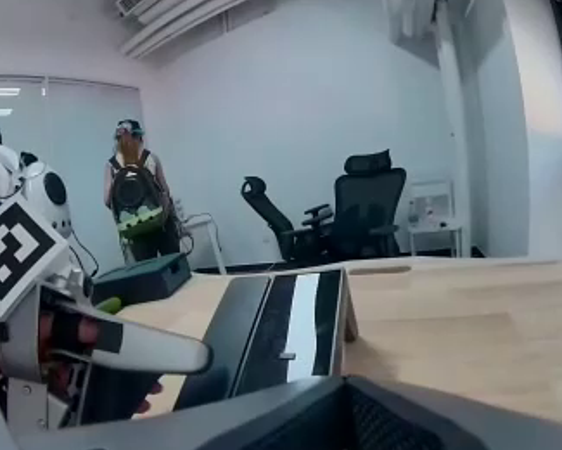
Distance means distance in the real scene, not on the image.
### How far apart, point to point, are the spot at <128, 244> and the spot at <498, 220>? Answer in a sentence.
I get 2.41 m.

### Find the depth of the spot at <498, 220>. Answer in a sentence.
The camera is 1.23 m from the spot at <498, 220>.

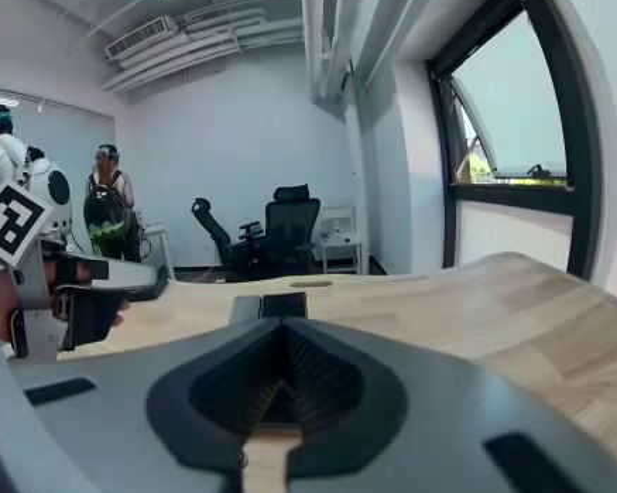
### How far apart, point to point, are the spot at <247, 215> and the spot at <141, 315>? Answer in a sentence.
I get 2.00 m.

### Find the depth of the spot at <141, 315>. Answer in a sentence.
The camera is 0.44 m from the spot at <141, 315>.

